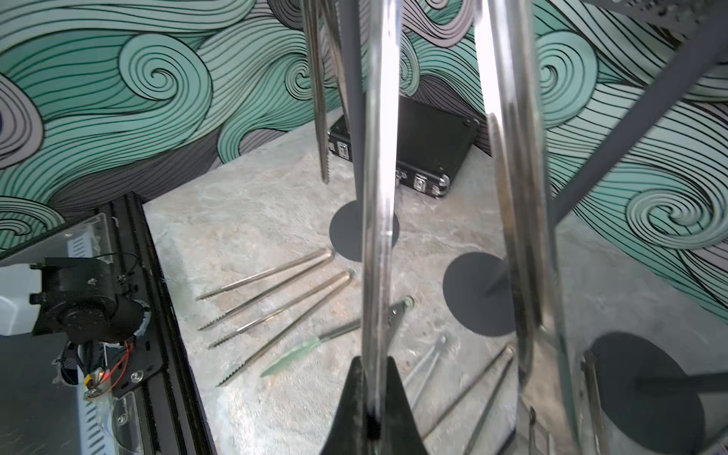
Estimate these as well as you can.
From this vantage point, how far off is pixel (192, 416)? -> I'd estimate 365 mm.
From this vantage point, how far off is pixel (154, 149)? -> I'd estimate 572 mm.
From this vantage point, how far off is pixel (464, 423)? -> I'd estimate 350 mm.
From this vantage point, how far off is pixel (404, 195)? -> I'd estimate 572 mm.
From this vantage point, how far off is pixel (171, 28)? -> I'd estimate 472 mm.
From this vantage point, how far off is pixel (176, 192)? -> I'd estimate 592 mm.
